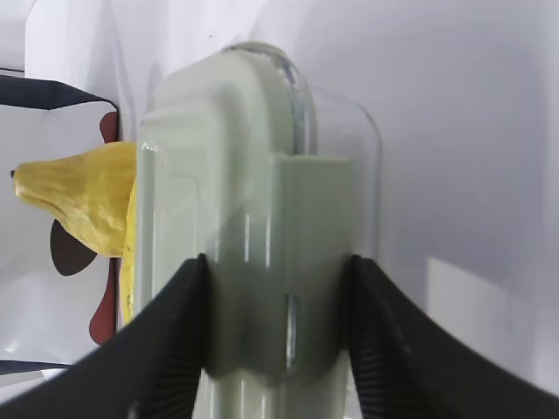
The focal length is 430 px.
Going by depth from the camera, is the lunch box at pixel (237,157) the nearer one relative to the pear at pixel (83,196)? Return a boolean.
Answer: true
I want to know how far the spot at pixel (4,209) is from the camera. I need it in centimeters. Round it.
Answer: 30 centimeters
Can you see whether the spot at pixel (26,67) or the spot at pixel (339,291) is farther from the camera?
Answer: the spot at pixel (26,67)
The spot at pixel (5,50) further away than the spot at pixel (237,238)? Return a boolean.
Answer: true
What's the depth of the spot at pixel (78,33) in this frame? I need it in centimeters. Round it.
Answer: 49 centimeters
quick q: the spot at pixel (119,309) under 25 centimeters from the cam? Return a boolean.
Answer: false
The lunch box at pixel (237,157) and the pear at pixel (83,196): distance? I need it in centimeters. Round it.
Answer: 17 centimeters
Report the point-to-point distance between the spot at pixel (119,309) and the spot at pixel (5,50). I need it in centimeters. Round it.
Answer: 86 centimeters
